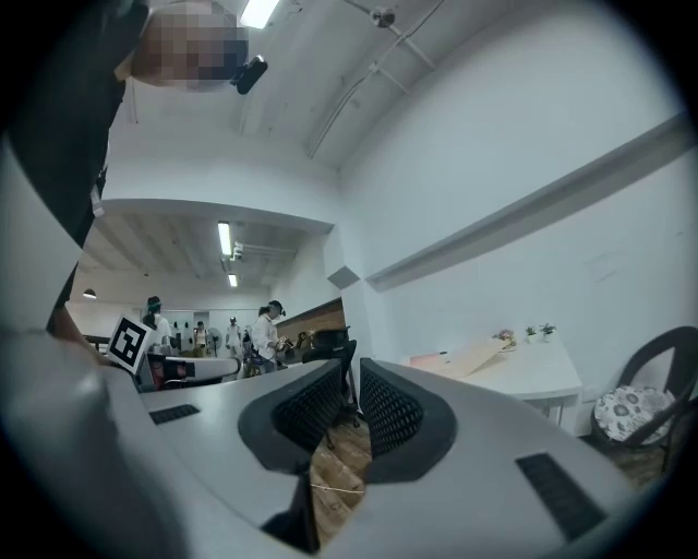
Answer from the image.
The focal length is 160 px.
pixel x=327, y=343 depth value (meters): 1.22
distant one of pixel x=431, y=135, pixel x=351, y=318: pixel x=351, y=318
direct distance pixel x=352, y=414–pixel x=476, y=335 (meters): 1.50
pixel x=351, y=191 depth value (meters): 1.86
straight-line distance pixel x=351, y=318 to pixel x=327, y=343 (meters): 0.54
